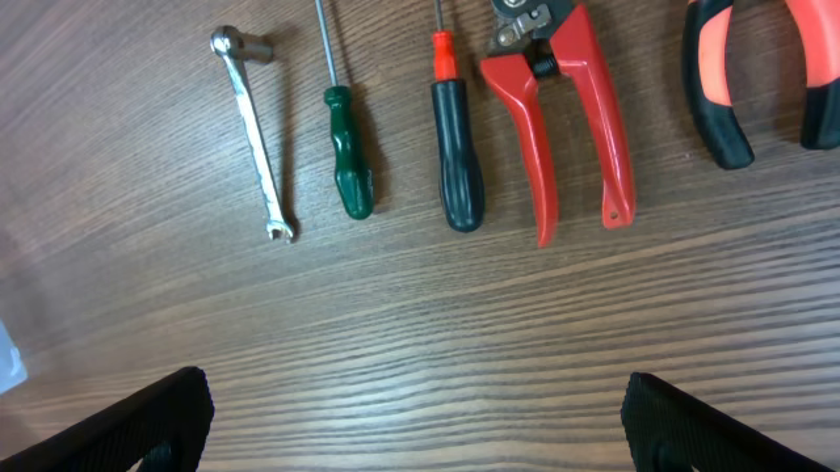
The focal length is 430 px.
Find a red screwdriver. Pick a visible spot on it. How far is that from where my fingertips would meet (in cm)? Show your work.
Where the fingertips would meet: at (415, 390), depth: about 9.5 cm
Red screwdriver: at (462, 182), depth: about 21.1 cm
Ahead = object depth - fingertip depth = 21.1 - 9.5 = 11.6 cm
Right of the fingertips: about 2.3 cm
Down from the fingertips: about -6.0 cm
Distance = sqrt(ahead^2 + right^2 + down^2) = sqrt(11.6^2 + 2.3^2 + (-6.0)^2) = 13.3 cm
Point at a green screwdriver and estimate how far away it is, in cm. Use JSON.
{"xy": [355, 176], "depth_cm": 23.0}
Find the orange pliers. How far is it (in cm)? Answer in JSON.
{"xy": [534, 20], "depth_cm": 18.7}
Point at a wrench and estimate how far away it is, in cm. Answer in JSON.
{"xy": [238, 46], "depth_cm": 22.5}
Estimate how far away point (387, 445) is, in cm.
29.2
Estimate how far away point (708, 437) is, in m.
0.068
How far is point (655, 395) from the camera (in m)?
0.083
